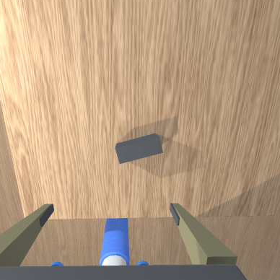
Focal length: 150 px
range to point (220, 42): 0.365 meters.
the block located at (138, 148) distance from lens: 0.334 meters.
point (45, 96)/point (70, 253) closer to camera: Point (45, 96).
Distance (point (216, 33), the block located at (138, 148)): 0.291 meters.
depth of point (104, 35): 0.335 meters.
